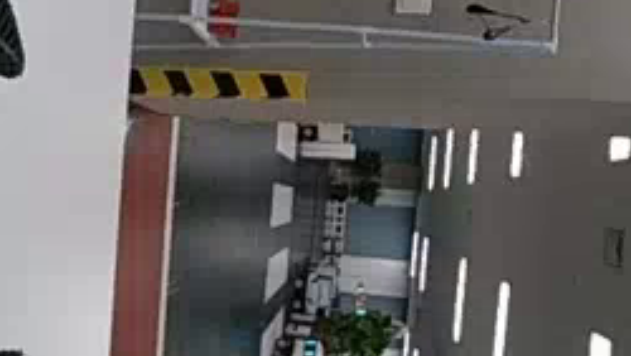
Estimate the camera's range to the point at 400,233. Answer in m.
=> 13.828
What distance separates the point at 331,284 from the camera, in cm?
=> 988.3
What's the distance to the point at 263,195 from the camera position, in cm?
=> 616.6
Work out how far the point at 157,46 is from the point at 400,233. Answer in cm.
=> 1220.1
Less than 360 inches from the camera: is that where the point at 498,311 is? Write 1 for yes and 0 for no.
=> 1
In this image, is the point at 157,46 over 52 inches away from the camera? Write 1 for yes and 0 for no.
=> 1
